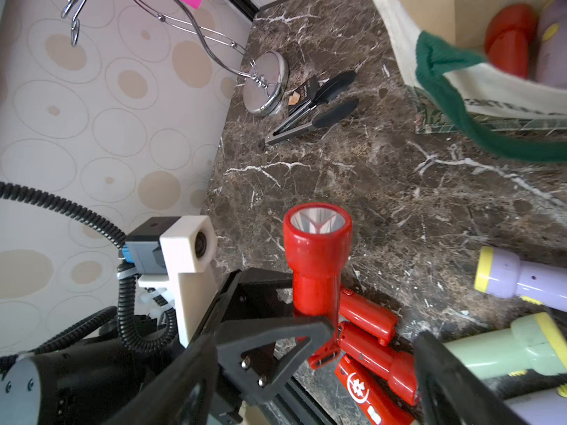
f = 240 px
Which of the image's two halves, left or right, should you print if you want the green handle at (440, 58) out of the print? -> left
Knock the green handle into the plain red flashlight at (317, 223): which way does the plain red flashlight go on camera, right or left? -> left
If paint floods the photo upward from the bottom, does the plain red flashlight stay clear of it longer than the green handle? -> no
